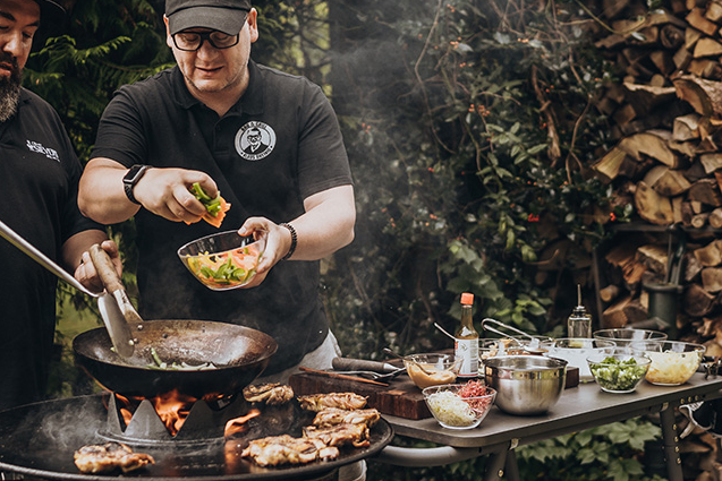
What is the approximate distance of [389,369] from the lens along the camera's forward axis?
9.39 feet

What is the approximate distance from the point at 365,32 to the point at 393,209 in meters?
0.95

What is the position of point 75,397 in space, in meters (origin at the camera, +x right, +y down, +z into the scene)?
(-0.77, 0.42, 2.46)

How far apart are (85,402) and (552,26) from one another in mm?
3372

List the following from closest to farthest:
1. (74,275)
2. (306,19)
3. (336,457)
(336,457) < (74,275) < (306,19)

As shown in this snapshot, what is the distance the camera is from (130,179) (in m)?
2.46

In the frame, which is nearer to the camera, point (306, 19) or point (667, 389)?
point (667, 389)

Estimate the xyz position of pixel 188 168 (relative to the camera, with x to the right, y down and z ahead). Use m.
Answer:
(-0.55, -0.23, 2.93)

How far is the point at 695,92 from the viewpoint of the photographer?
4718 mm

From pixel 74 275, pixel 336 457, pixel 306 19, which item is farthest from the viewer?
pixel 306 19

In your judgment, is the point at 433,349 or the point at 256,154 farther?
the point at 433,349

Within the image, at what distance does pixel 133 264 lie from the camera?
4.06 metres

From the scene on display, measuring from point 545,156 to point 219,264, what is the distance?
294 cm

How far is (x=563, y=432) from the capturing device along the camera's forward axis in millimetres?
2672

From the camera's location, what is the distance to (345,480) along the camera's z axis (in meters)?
2.94

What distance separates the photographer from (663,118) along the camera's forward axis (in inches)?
194

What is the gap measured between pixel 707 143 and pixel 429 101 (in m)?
1.37

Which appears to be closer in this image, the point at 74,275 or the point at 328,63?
the point at 74,275

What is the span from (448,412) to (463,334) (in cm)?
45

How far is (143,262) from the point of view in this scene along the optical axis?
9.71ft

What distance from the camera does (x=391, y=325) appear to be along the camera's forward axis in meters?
5.09

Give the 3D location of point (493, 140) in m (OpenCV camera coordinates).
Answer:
(0.67, -0.50, 4.79)

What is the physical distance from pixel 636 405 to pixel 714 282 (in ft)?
6.69
